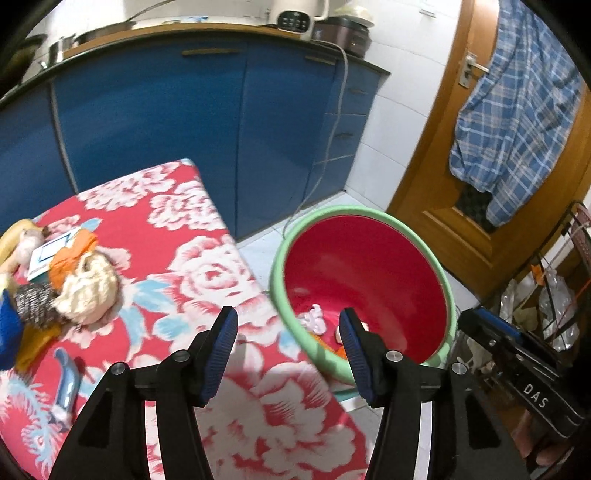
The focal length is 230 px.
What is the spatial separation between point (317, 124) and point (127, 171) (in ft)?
2.247

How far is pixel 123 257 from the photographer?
0.194 meters

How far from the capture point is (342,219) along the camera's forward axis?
1.081 ft

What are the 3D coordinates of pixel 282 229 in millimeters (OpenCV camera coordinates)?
(-36, -107, 1052)

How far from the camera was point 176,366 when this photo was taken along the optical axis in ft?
0.221

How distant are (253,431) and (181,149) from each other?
588mm

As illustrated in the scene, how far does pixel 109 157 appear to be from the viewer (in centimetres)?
35.3

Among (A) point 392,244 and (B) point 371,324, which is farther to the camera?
(B) point 371,324

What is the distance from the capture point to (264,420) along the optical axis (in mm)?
127

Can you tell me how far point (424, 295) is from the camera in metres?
0.304

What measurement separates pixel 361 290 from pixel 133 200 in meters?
0.421

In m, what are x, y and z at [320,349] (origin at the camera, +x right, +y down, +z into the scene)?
(0.026, 0.085, 0.186)

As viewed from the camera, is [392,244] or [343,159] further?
[343,159]

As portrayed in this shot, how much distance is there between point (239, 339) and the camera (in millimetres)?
166

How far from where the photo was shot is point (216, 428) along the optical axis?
117 millimetres

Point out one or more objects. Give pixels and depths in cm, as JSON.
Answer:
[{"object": "bin", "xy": [448, 294], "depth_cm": 25.3}, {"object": "tabletop", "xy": [206, 280], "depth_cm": 19.7}]

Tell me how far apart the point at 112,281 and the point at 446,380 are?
0.759 feet

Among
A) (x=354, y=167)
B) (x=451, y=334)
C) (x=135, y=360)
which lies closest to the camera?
(x=135, y=360)
